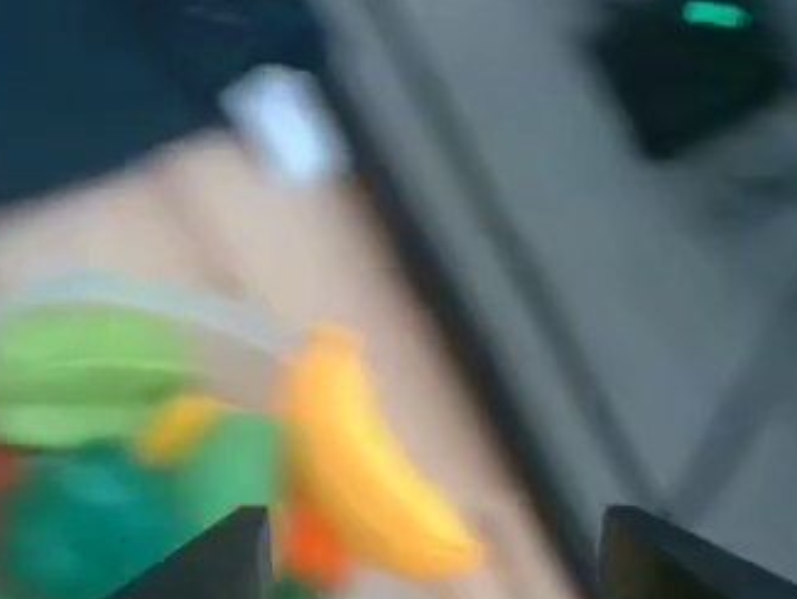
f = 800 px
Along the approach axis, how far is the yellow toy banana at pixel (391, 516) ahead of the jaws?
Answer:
around 5.2 in
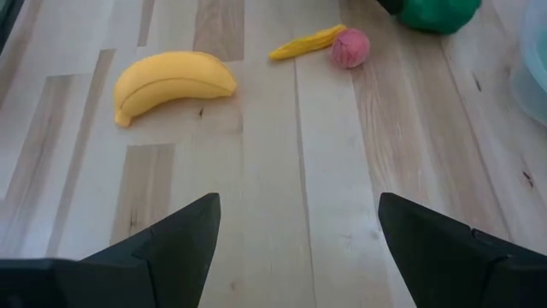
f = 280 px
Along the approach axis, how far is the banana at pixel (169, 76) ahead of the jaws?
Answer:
around 4.3 in
